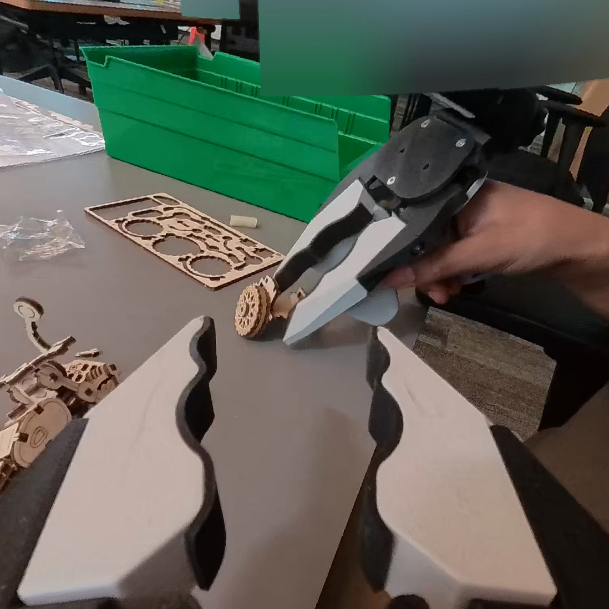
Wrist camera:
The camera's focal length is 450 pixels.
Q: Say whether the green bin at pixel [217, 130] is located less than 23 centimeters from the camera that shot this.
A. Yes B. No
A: B. No
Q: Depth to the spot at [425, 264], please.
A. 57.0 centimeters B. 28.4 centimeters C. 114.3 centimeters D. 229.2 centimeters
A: B. 28.4 centimeters
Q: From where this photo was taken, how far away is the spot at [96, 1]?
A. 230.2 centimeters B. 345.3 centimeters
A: A. 230.2 centimeters
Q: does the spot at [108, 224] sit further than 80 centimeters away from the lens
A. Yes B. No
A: B. No
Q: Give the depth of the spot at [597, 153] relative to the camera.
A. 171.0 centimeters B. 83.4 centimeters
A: A. 171.0 centimeters
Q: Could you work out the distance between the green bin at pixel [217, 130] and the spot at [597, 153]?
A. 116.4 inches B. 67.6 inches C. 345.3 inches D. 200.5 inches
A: B. 67.6 inches
